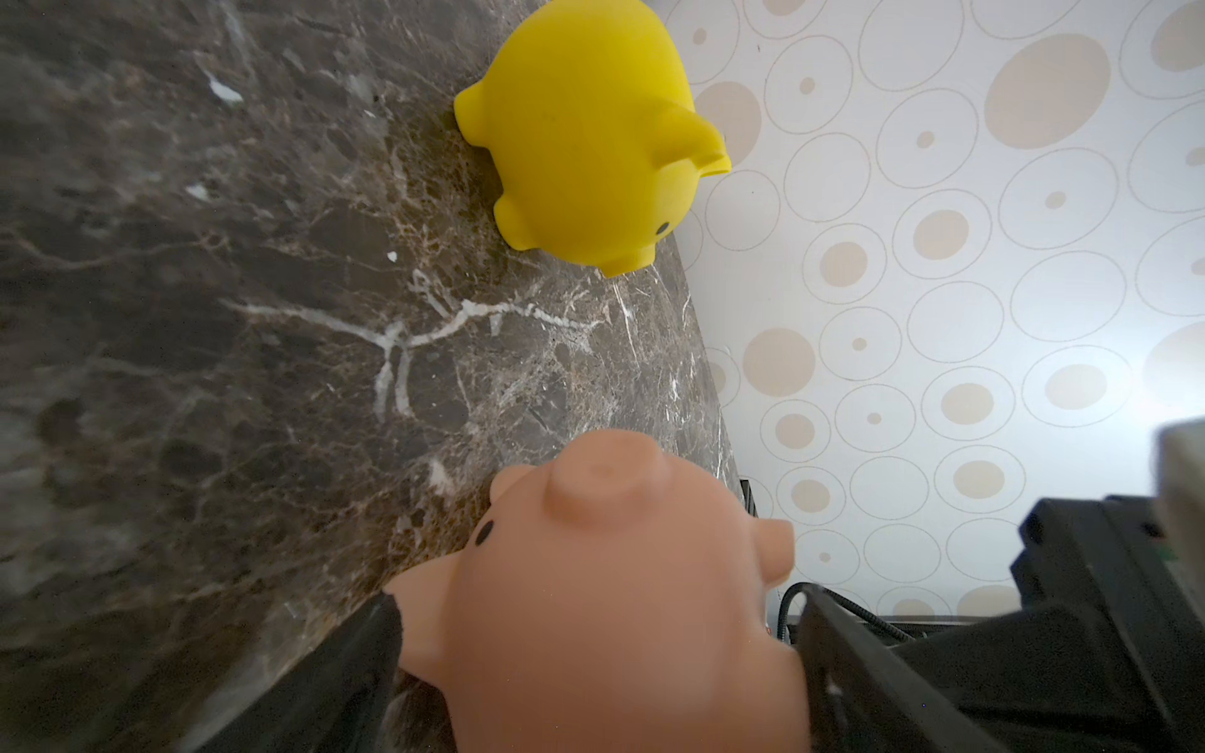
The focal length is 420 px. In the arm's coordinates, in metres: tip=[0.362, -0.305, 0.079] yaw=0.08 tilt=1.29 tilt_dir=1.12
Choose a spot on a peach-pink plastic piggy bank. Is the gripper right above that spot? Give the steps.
Peach-pink plastic piggy bank: at (583, 631)
Where the gripper would land: (596, 615)
Error right in the picture ≈ -0.007 m
Error up in the picture ≈ -0.002 m
Picture right, in the arm's axes = (cos(yaw), sin(yaw)) = (cos(0.08), sin(0.08)) = (0.997, 0.080)
Picture up, in the arm's axes = (-sin(yaw), cos(yaw)) = (-0.080, 0.997)
Move = error right · picture right + error up · picture up = -0.007 · (0.997, 0.080) + (-0.002) · (-0.080, 0.997) = (-0.007, -0.003) m
Goal = tip + move = (0.362, -0.305) + (-0.007, -0.003) = (0.355, -0.308) m
Distance to move = √((-0.007)² + (-0.003)²) = 0.008 m
Lined up (within 0.02 m)? 0.008 < 0.02, so yes
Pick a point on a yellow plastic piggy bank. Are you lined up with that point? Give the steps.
Yellow plastic piggy bank: at (579, 108)
Where the gripper would land: (596, 615)
Error right in the picture ≈ -0.008 m
Error up in the picture ≈ 0.176 m
Picture right, in the arm's axes = (cos(yaw), sin(yaw)) = (cos(0.08), sin(0.08)) = (0.997, 0.080)
Picture up, in the arm's axes = (-sin(yaw), cos(yaw)) = (-0.080, 0.997)
Move = error right · picture right + error up · picture up = -0.008 · (0.997, 0.080) + 0.176 · (-0.080, 0.997) = (-0.022, 0.175) m
Goal = tip + move = (0.362, -0.305) + (-0.022, 0.175) = (0.340, -0.130) m
Distance to move = √((-0.022)² + 0.175²) = 0.176 m
Lined up (within 0.02 m)? 0.176 ≥ 0.02, so no
